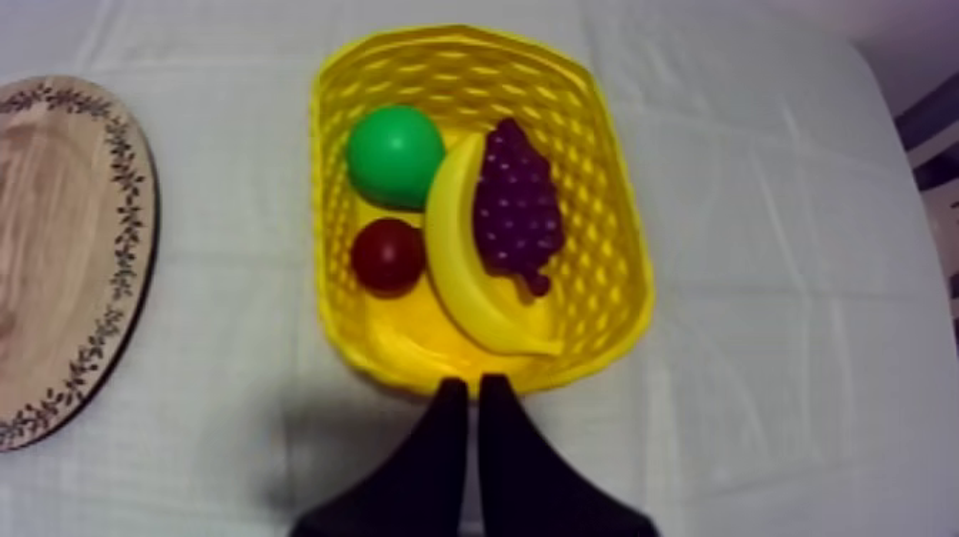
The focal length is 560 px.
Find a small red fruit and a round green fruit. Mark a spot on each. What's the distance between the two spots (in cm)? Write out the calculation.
Small red fruit: pixel (390, 254), depth ≈ 32.3 cm
Round green fruit: pixel (397, 156), depth ≈ 33.2 cm
Gap in the image plane ≈ 6.1 cm
Depth gap = 33.2 - 32.3 = 0.9 cm
Straight-line distance = √(gap in the image plane² + depth gap²) = √(6.1² + 0.9²) = 6.2 cm
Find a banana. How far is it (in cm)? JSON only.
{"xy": [464, 272], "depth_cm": 33.6}
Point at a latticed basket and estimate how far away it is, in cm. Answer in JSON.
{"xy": [630, 286], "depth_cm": 31.2}
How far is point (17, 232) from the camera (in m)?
0.300
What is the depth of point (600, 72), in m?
0.463
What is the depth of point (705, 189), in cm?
45.0
